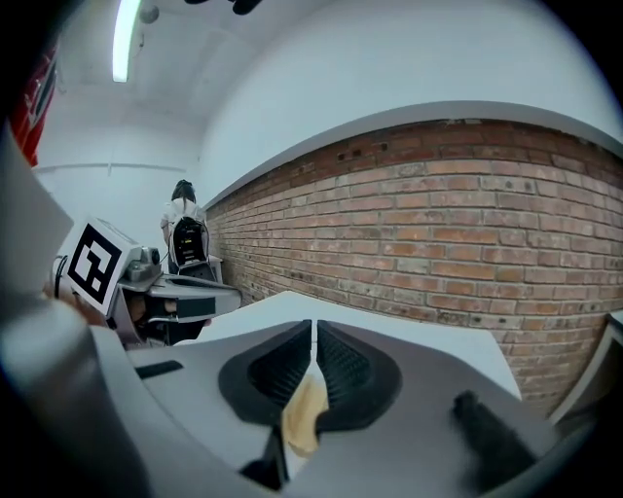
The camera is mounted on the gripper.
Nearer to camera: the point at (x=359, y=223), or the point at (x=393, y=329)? point at (x=393, y=329)
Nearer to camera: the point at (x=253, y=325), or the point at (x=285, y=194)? point at (x=253, y=325)
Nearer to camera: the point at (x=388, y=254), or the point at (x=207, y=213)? point at (x=388, y=254)
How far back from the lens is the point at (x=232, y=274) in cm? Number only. 148.2
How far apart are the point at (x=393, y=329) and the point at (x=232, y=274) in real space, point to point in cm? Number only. 158.4
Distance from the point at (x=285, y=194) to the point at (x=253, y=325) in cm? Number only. 73.3
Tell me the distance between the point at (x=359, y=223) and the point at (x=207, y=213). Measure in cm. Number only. 240.7
